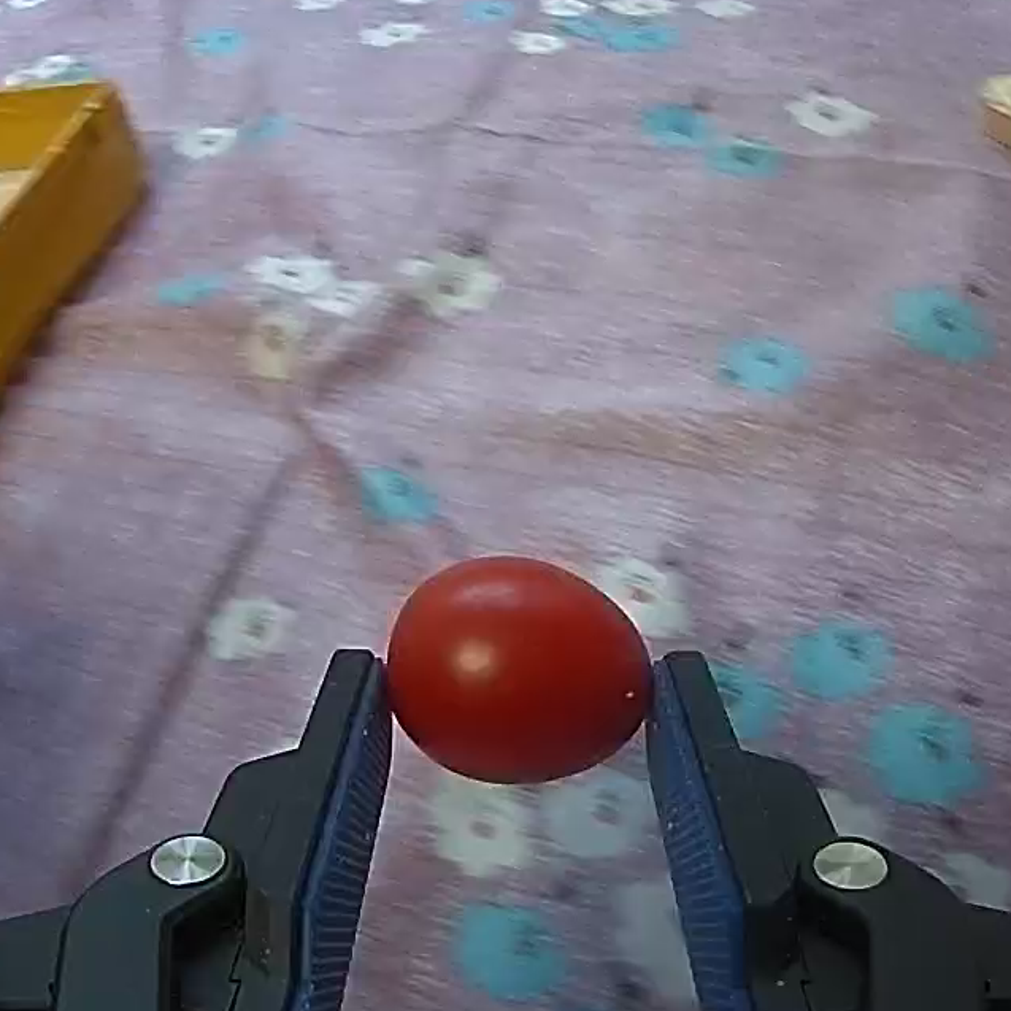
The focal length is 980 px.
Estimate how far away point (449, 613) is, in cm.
11.2
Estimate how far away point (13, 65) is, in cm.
44.8
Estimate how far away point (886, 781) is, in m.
0.161
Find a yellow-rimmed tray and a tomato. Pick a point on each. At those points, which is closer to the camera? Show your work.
Yellow-rimmed tray: at (34, 180), depth ≈ 27.1 cm
Tomato: at (518, 673), depth ≈ 10.8 cm
Depths: 10.8 < 27.1
Answer: tomato
